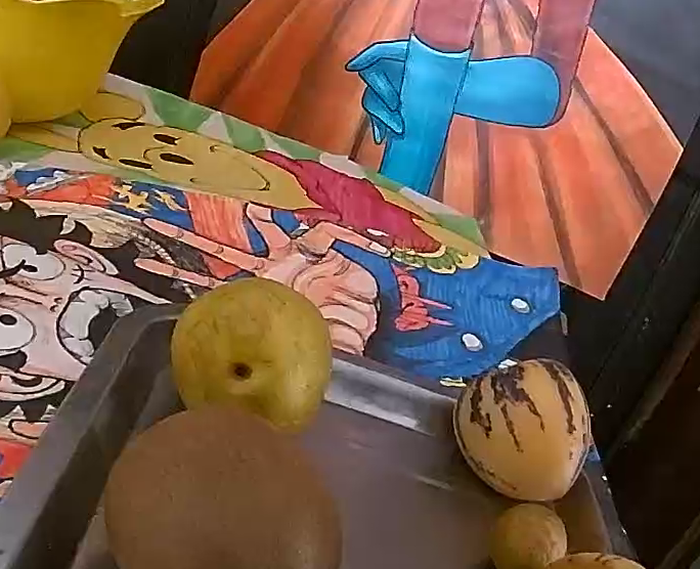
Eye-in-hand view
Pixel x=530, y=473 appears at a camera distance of 26.1cm.
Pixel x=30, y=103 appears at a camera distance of 44.2cm.
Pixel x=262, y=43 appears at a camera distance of 82.8cm.
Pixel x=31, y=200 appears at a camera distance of 37.0cm.
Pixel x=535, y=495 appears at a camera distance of 26.4cm.
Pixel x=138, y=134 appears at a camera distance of 54.0cm.
